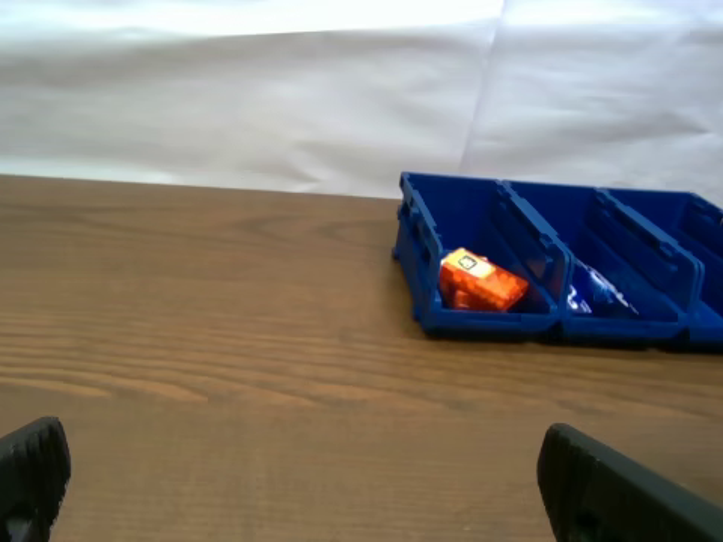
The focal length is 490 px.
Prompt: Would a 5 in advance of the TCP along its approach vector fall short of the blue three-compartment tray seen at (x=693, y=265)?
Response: Yes

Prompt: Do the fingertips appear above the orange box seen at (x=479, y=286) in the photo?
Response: No.

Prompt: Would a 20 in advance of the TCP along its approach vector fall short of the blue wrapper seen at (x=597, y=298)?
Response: No

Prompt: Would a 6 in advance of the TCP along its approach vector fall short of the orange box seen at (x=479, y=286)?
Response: Yes

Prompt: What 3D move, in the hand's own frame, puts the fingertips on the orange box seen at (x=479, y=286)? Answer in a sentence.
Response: The fingertips will meet the orange box seen at (x=479, y=286) after a gripper-frame move of 5.0 in to the right, 4.2 in down and 10.8 in forward.

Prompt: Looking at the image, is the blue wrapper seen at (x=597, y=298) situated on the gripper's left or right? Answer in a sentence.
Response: Compared with the jaws, the blue wrapper seen at (x=597, y=298) is off to the right.

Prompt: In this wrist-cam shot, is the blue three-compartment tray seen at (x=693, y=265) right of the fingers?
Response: Yes

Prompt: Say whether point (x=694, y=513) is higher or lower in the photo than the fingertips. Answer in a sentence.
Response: In the photo, point (x=694, y=513) appears lower than the fingertips.

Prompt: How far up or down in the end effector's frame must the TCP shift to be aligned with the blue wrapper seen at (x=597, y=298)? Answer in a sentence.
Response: The up/down offset of the blue wrapper seen at (x=597, y=298) from the tool axis, in gripper coordinates, is 4.8 in down.

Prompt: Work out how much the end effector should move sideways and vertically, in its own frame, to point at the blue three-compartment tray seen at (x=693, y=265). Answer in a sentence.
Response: Aligning the claw with the blue three-compartment tray seen at (x=693, y=265) in the end effector's frame takes 10.9 in to the right and 3.2 in down.

